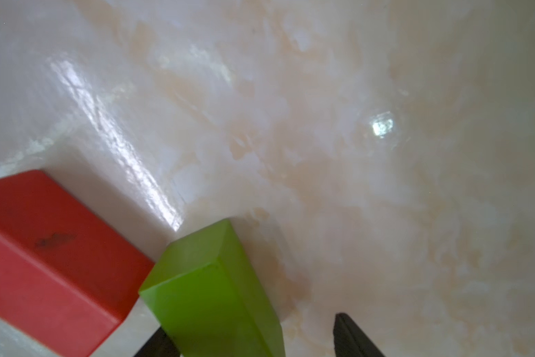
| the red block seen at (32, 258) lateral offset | left 7.1 centimetres |
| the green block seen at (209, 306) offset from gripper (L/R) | left 1.6 centimetres |
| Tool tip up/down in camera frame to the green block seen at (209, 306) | up |
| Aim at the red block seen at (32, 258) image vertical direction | up |
